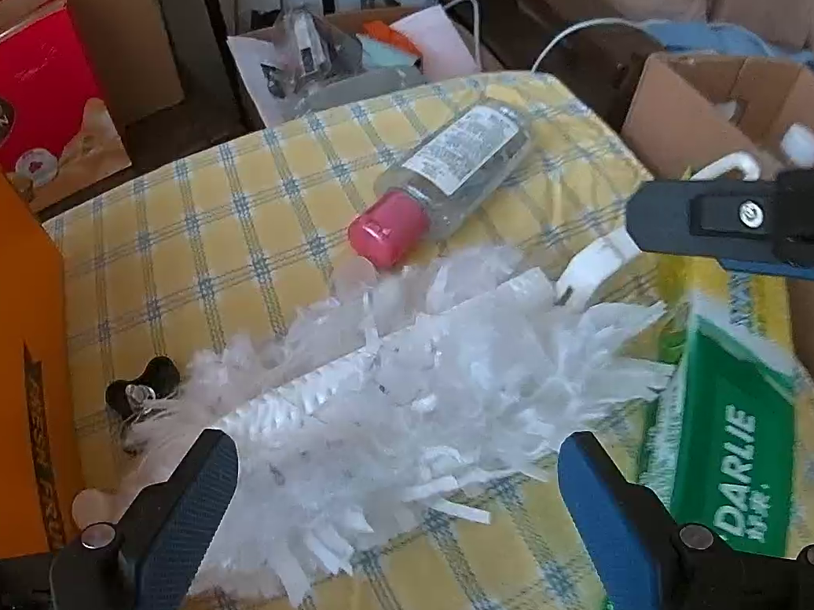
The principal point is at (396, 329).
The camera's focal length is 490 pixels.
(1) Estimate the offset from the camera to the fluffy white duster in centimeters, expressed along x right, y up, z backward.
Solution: 0.7, -2.2, -13.6
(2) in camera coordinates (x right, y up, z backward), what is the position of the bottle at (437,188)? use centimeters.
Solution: 2.0, 5.7, -22.0
